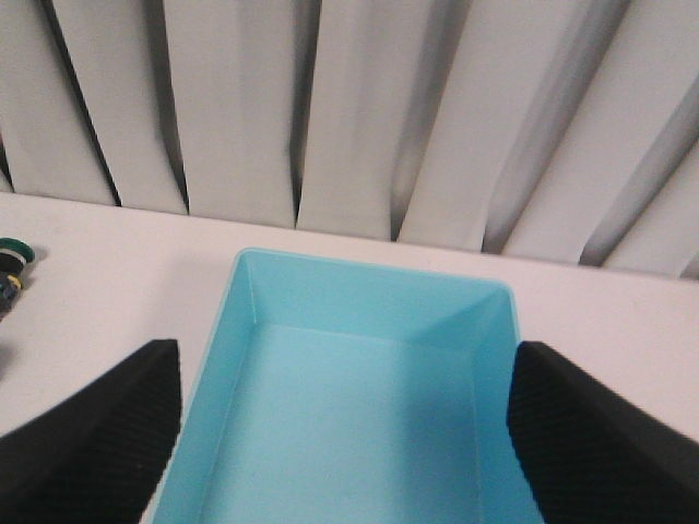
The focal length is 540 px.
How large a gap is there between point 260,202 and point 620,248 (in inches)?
16.08

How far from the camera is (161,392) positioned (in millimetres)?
95

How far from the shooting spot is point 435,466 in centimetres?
45.5

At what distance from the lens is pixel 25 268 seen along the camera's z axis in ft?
1.817

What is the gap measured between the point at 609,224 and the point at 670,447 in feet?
1.888

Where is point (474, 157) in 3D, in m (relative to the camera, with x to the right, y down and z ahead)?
(0.123, -0.088, 0.514)

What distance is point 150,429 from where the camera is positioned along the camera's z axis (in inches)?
3.58

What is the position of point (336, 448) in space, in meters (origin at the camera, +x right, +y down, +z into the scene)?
(-0.008, 0.168, 0.457)

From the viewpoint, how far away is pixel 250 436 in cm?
45.5

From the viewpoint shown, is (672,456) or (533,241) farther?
(533,241)

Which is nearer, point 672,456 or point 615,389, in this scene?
point 672,456

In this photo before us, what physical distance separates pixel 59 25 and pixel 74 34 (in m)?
0.048

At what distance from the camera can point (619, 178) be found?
0.513m

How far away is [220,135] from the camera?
0.520 meters

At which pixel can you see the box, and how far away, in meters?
[360, 414], 0.479 meters

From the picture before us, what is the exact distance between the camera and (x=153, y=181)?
58.7cm

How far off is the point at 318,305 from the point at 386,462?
149 mm

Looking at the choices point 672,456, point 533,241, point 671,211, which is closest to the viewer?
point 672,456
